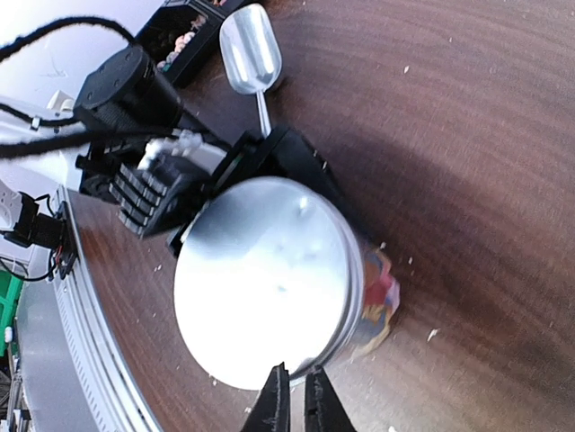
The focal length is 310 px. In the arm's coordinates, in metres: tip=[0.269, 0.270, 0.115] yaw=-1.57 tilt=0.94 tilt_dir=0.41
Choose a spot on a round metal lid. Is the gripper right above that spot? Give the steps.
Round metal lid: pixel (262, 283)
Where the gripper would land: (300, 376)
Gap right in the image ≈ -0.013 m
Gap up in the image ≈ 0.035 m
Image right, in the arm's axes = (cos(yaw), sin(yaw)) = (cos(-1.57), sin(-1.57)) = (0.001, -1.000)
Image up, in the arm's axes = (-sin(yaw), cos(yaw)) = (1.000, 0.001)
Move = gap right × image right + gap up × image up = -0.013 × (0.001, -1.000) + 0.035 × (1.000, 0.001) = (0.035, 0.013) m
Target = tip + move = (0.269, 0.270) + (0.035, 0.013) = (0.304, 0.283) m
Distance to move = √(0.035² + 0.013²) = 0.037 m
Lined up (within 0.02 m)? 0.037 ≥ 0.02, so no
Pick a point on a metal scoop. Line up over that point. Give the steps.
Metal scoop: pixel (248, 44)
Where the gripper would land: (300, 376)
Gap right in the image ≈ -0.076 m
Gap up in the image ≈ 0.286 m
Image right, in the arm's axes = (cos(yaw), sin(yaw)) = (cos(-1.57), sin(-1.57)) = (0.001, -1.000)
Image up, in the arm's axes = (-sin(yaw), cos(yaw)) = (1.000, 0.001)
Move = gap right × image right + gap up × image up = -0.076 × (0.001, -1.000) + 0.286 × (1.000, 0.001) = (0.286, 0.076) m
Target = tip + move = (0.269, 0.270) + (0.286, 0.076) = (0.555, 0.346) m
Distance to move = √(0.286² + 0.076²) = 0.296 m
Lined up before the move (within 0.02 m)? 0.296 ≥ 0.02, so no
